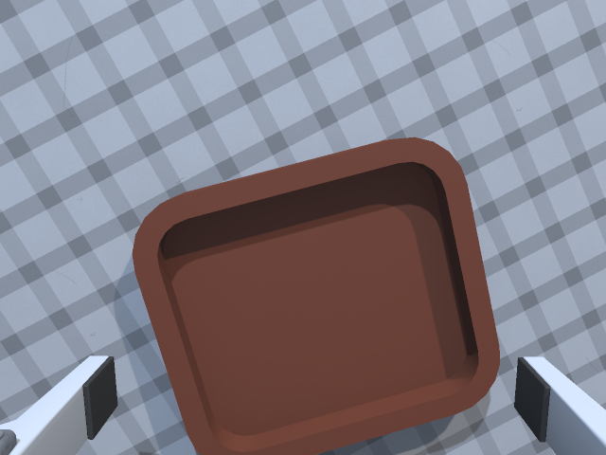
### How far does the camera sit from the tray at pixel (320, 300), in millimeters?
Roughly 158 millimeters from the viewpoint.

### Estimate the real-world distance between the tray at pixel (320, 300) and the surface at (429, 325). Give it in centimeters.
Around 3.7 centimeters, point to point.

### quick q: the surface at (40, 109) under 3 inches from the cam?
nope

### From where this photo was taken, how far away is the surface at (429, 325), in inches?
Somewhere near 6.4 inches.

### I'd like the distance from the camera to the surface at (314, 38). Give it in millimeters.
It's roughly 148 millimeters from the lens.

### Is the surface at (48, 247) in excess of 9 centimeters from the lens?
yep

